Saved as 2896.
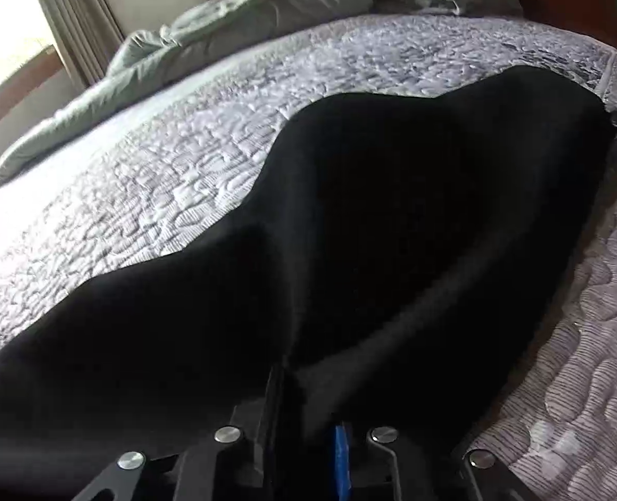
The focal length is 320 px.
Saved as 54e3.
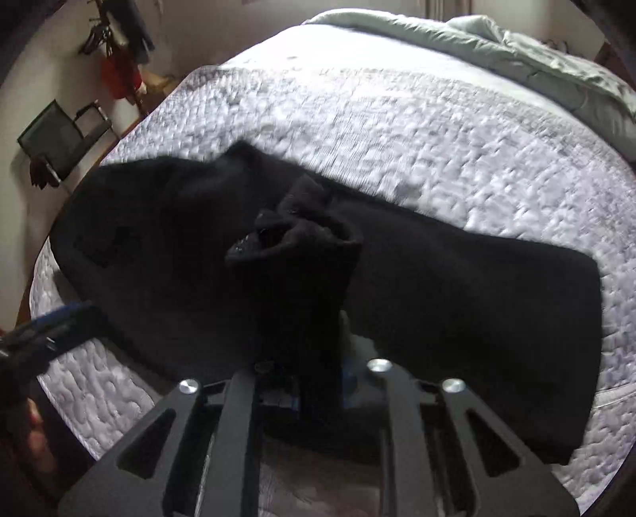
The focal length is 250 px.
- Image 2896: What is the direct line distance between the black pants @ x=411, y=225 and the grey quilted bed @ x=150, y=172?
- Best guess: 0.27 metres.
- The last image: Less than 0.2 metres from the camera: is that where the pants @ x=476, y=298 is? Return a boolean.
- True
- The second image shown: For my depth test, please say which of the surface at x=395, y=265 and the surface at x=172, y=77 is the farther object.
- It would be the surface at x=172, y=77.
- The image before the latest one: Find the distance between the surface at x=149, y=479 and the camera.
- Close to 0.06 metres.
